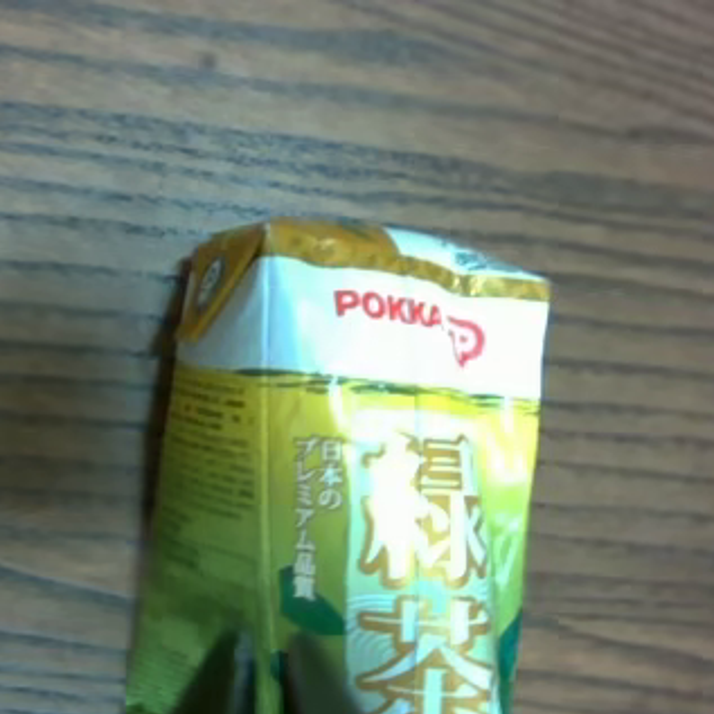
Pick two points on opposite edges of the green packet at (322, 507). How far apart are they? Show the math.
Real span ≈ 6.2 cm
Opposite edges: (159, 489), (526, 530)
Span in pixels = √((526 - 159)² + (530 - 489)²) = 369 px
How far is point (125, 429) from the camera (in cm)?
14.4
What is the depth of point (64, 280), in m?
0.141
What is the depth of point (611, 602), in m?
0.171
